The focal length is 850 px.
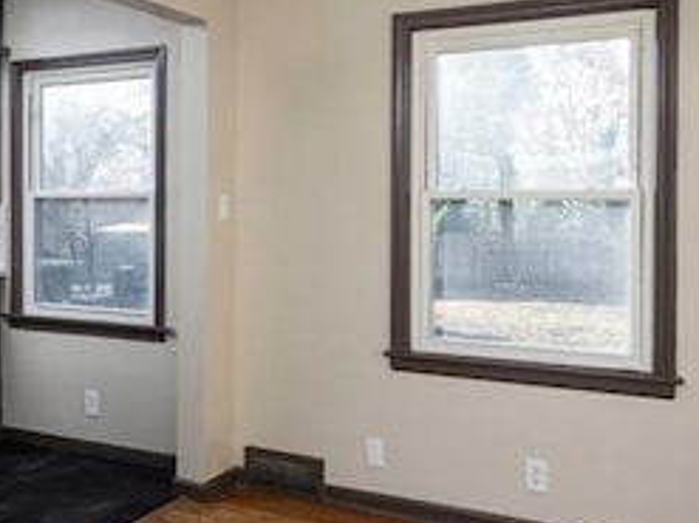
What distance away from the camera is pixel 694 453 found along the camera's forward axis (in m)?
3.54

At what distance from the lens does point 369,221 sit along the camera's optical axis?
13.0 ft

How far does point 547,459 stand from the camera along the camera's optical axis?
3.73 meters

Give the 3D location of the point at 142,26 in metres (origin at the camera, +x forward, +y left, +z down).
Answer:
(4.41, 1.14, -1.28)

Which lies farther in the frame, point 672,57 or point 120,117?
point 120,117

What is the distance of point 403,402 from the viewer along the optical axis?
3955mm

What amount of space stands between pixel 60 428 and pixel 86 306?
2.40 ft

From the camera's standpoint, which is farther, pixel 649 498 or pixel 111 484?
pixel 111 484

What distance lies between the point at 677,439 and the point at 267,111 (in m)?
2.26

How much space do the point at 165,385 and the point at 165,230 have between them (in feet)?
2.78

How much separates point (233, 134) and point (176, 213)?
507 mm

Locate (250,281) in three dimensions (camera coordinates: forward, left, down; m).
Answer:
(4.23, 0.52, 0.09)

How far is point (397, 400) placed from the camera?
3965 mm

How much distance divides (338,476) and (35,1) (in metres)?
3.13

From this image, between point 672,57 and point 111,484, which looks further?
point 111,484

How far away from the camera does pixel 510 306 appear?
379 centimetres

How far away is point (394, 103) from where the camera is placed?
386 cm

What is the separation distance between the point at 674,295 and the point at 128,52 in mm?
2907

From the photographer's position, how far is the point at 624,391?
11.8ft

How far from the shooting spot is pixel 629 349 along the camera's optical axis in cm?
363

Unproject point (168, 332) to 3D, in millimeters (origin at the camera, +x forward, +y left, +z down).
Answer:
(4512, 1001, 378)
